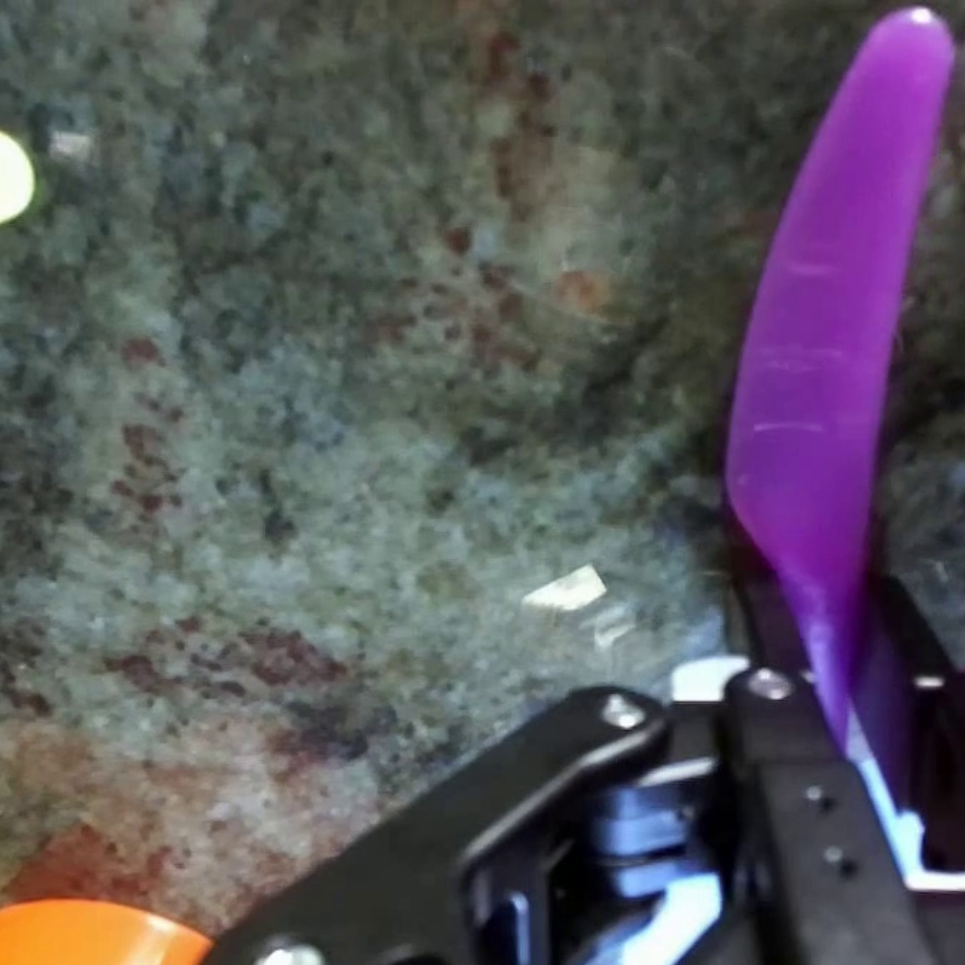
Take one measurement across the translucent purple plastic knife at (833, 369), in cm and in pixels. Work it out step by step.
Actual span ≈ 2.1 cm
Edges: (742, 355), (886, 377)
Span in pixels = √((886 - 742)² + (377 - 355)²) = 146 px
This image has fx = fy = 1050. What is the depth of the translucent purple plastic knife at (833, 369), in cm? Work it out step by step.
Distance from the camera = focal length · actual span / span in pixels = 1050 · 2.1 / 146 = 15.1 cm
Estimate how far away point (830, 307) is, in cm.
14.9
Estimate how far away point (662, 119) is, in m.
0.145
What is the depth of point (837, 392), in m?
0.152
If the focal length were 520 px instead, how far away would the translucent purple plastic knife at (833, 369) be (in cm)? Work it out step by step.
Distance from the camera = focal length · actual span / span in pixels = 520 · 2.1 / 146 = 7.5 cm
